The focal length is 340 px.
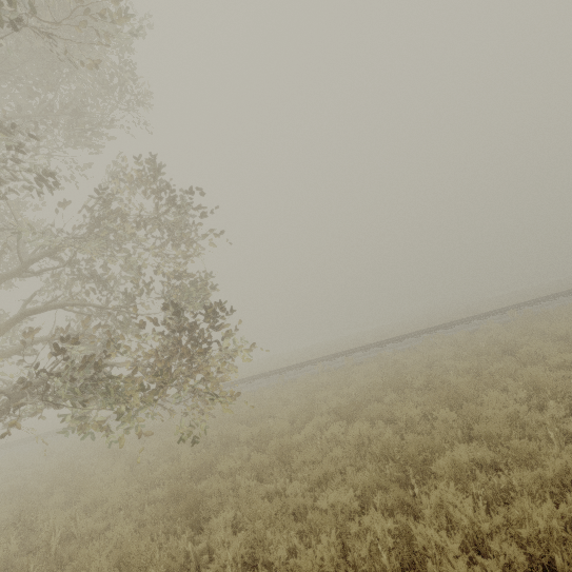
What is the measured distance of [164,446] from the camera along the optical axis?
36.3 ft

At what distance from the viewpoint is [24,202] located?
13067mm

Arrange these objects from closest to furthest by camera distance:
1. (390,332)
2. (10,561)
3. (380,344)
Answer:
(10,561), (380,344), (390,332)

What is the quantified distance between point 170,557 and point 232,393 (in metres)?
4.72

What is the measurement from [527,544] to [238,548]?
344 cm

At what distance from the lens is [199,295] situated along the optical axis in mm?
9762

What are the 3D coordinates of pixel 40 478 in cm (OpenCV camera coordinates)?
(-894, 700, 1193)

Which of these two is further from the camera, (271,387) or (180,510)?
(271,387)

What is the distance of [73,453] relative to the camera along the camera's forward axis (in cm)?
1619

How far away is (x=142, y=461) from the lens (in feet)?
35.7

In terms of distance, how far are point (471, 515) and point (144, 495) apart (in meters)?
6.91

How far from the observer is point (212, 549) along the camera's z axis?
5192 millimetres

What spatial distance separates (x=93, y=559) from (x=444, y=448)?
6.15 meters

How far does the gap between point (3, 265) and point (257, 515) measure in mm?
14242

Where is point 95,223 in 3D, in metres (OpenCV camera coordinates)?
(-5.45, -1.77, 9.39)

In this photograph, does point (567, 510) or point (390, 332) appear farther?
point (390, 332)

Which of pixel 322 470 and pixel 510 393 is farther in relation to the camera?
pixel 510 393

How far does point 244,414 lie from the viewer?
12.8 m

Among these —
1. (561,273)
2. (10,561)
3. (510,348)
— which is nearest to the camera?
(10,561)

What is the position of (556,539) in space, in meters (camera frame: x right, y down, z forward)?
(2.83, 2.67, 3.66)

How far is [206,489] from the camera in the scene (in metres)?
6.82

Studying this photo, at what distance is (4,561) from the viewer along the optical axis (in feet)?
21.5
